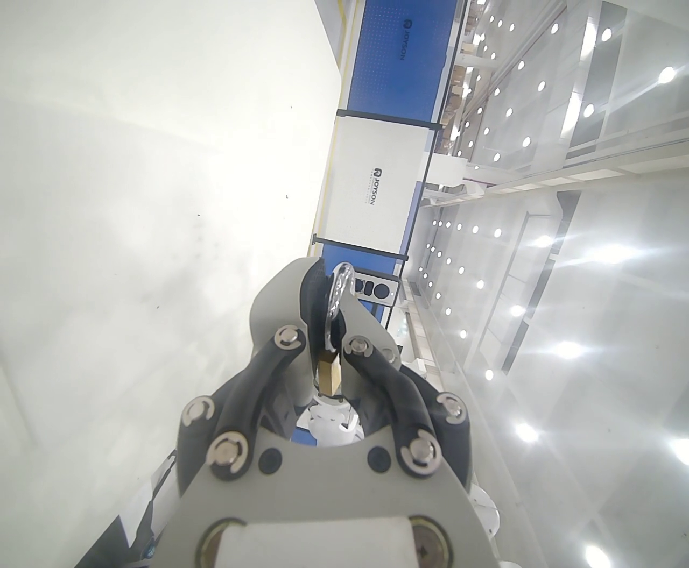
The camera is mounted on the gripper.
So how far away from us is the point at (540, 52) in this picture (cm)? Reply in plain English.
Seen from the camera, the point at (540, 52) lies at a depth of 393.8 centimeters.
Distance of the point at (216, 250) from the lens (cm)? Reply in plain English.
Measured from the camera, the point at (216, 250) is 28.1 centimeters away.
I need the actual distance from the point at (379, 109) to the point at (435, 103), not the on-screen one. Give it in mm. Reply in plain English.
In the real scene, the point at (379, 109) and the point at (435, 103) are separated by 543 millimeters, point to point.
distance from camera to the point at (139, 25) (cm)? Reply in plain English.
The point at (139, 25) sits 13.7 centimeters from the camera.
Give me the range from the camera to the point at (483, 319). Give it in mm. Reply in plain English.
From the viewpoint of this photo, the point at (483, 319) is 5162 millimeters away.
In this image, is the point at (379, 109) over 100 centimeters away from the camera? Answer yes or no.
yes
